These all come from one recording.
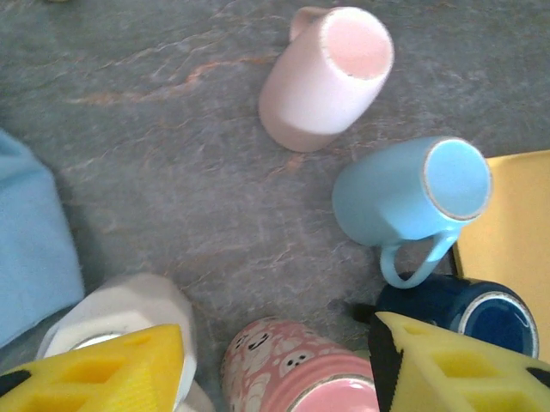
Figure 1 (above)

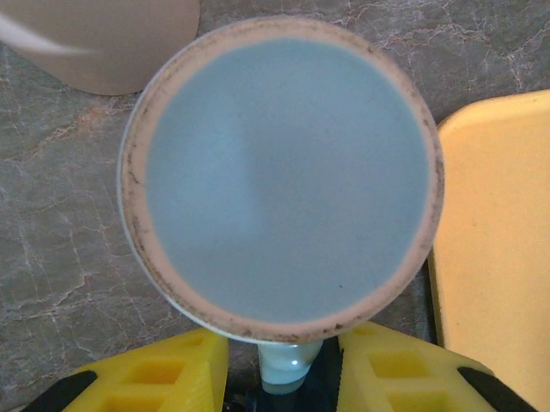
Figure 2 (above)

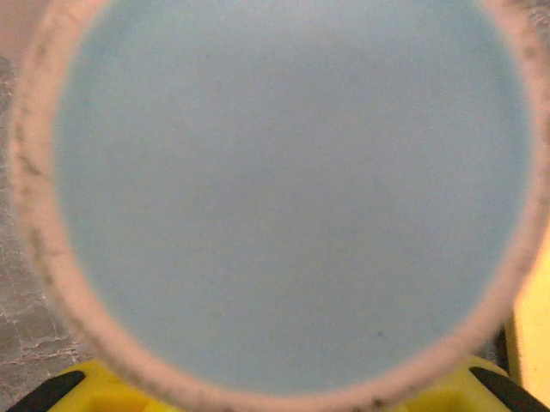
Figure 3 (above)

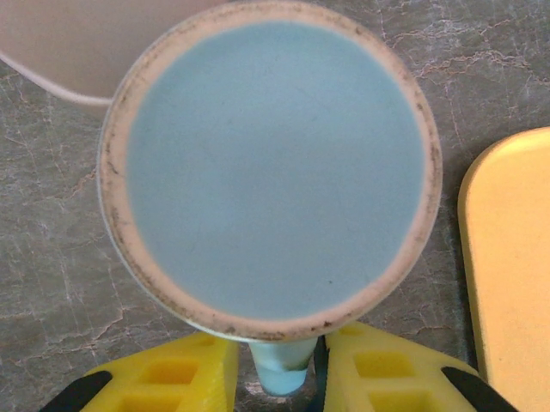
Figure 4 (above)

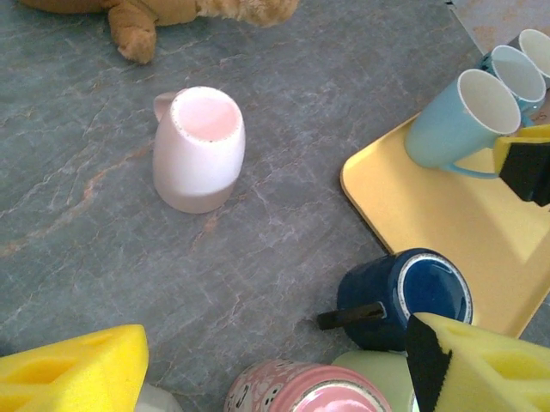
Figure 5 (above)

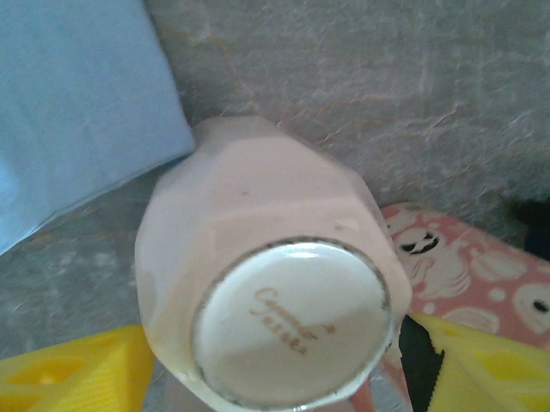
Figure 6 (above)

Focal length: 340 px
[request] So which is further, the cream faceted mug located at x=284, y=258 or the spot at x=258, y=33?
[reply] spot at x=258, y=33
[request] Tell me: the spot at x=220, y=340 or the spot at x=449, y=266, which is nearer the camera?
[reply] spot at x=220, y=340
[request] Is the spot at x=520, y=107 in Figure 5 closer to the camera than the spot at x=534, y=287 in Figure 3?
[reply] no
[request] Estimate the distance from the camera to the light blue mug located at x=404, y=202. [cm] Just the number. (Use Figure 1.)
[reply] 22.5
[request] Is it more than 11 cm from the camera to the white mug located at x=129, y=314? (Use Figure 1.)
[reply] yes
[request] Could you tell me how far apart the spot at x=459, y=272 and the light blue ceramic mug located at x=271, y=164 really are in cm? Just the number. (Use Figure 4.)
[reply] 14.9
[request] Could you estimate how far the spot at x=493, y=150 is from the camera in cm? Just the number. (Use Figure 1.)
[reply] 36.9
